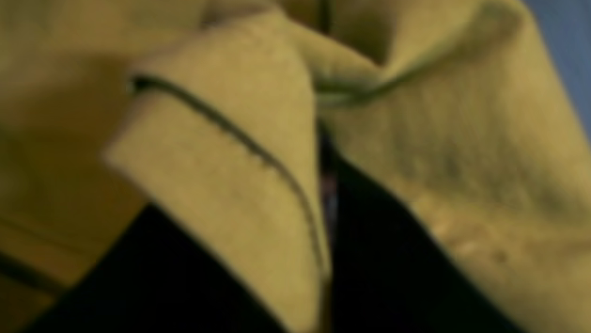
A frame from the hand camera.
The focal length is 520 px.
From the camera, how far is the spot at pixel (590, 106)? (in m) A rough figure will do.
The camera is 0.15 metres from the spot at pixel (590, 106).
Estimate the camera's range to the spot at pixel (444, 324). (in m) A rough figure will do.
Roughly 0.06 metres from the viewpoint.
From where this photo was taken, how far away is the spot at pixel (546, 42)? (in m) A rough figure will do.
That's 0.15 metres.
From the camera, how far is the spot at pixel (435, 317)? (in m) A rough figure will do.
Looks like 0.07 metres.
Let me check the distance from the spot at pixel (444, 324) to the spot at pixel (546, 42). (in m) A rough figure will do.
0.12 metres or so.
